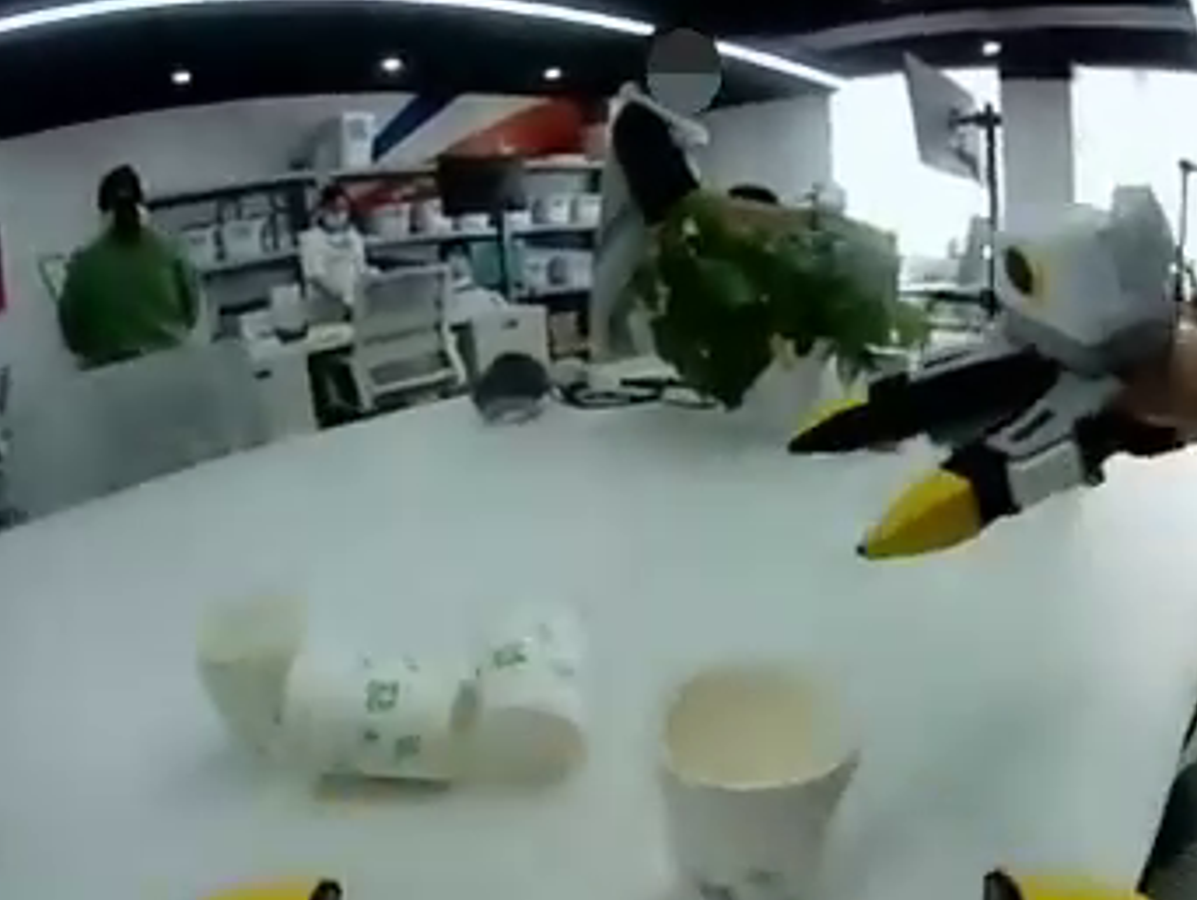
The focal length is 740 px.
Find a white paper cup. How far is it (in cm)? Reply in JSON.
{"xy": [757, 747], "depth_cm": 26.5}
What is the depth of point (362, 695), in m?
0.330
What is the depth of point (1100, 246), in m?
0.249
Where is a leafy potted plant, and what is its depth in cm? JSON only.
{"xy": [764, 295], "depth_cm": 80.8}
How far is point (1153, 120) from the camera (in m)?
3.965
